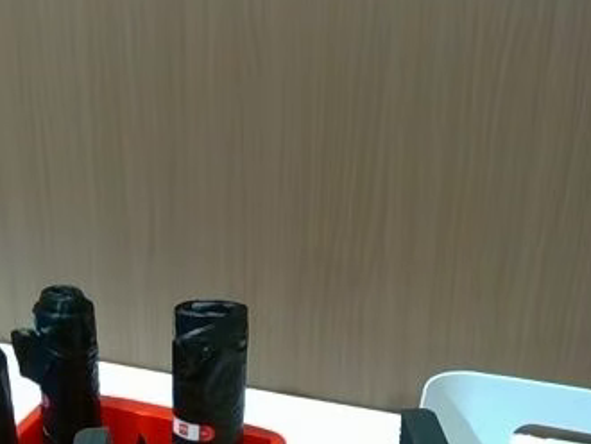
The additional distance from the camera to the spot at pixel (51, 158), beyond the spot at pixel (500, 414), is 17 centimetres.
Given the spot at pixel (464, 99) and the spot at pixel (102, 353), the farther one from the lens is the spot at pixel (102, 353).
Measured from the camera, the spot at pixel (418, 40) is 53 centimetres away.
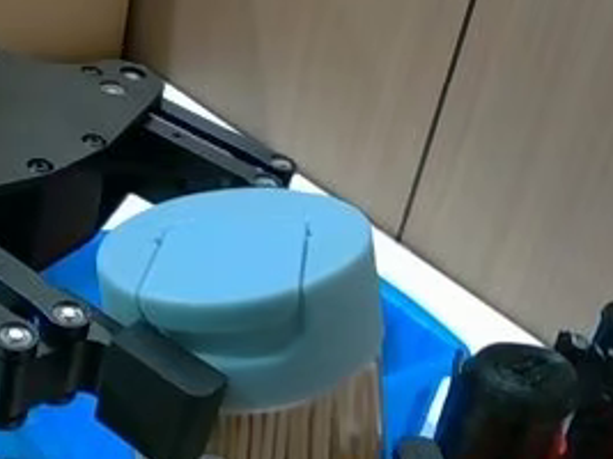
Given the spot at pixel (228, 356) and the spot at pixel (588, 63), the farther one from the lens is the spot at pixel (588, 63).
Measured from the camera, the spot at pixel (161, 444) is 14 centimetres away.
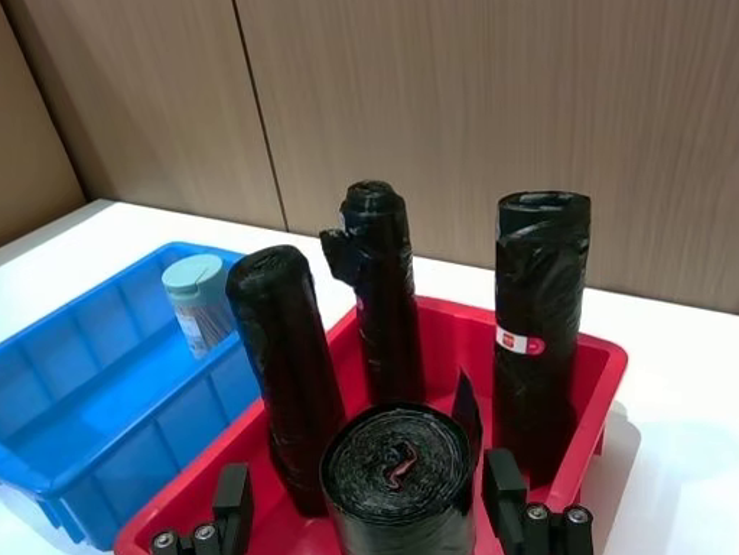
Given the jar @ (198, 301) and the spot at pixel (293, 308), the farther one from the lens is the jar @ (198, 301).
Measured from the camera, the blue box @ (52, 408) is 44 centimetres away.
